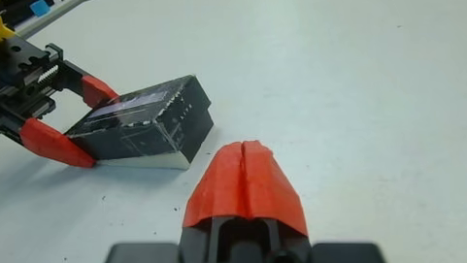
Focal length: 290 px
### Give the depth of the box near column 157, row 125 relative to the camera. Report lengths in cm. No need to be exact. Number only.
18

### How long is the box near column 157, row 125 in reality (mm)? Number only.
99

